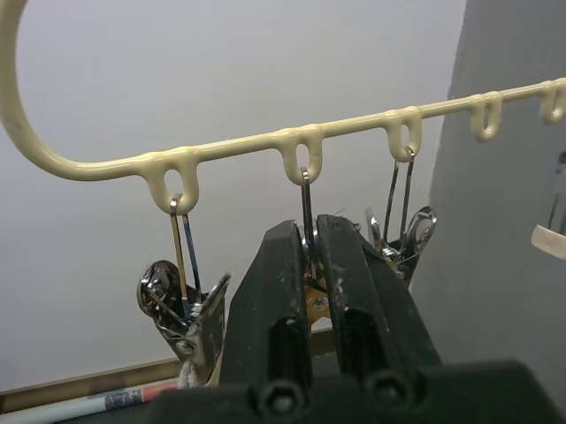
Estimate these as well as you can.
<question>What depth does the camera see point (367,122) at (mm)? Roughly is fine. Answer in JSON.</question>
<answer>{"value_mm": 136}</answer>
<question>between point (93,409) and point (223,64) which is further from camera
Answer in JSON.</question>
<answer>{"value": "point (93,409)"}</answer>
<question>point (20,390) vs point (208,102), which is further away
Answer in JSON.</question>
<answer>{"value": "point (20,390)"}</answer>
<question>Which sits in front relative to the camera, point (61,88) or point (383,53)? Answer in JSON.</question>
<answer>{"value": "point (61,88)"}</answer>
